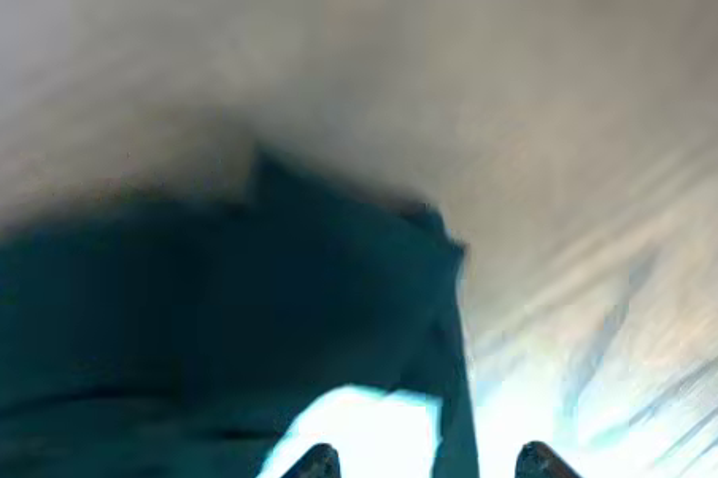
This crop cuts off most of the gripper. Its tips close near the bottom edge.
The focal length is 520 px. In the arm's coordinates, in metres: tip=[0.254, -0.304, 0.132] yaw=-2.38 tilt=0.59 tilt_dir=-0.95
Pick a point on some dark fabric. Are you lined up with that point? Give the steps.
Dark fabric: pixel (137, 339)
Spot straight below the gripper: (399, 399)
Gap right in the picture ≈ -0.117 m
Gap up in the picture ≈ 0.026 m
Picture right, in the arm's axes = (cos(yaw), sin(yaw)) = (cos(-2.38), sin(-2.38)) = (-0.724, -0.690)
Picture up, in the arm's axes = (-sin(yaw), cos(yaw)) = (0.690, -0.724)
Move = gap right × picture right + gap up × picture up = -0.117 × (-0.724, -0.690) + 0.026 × (0.690, -0.724) = (0.103, 0.062) m
Target = tip + move = (0.254, -0.304) + (0.103, 0.062) = (0.357, -0.242) m
Length of the move = √(0.103² + 0.062²) = 0.120 m
Lined up (within 0.02 m)? 0.120 ≥ 0.02, so no
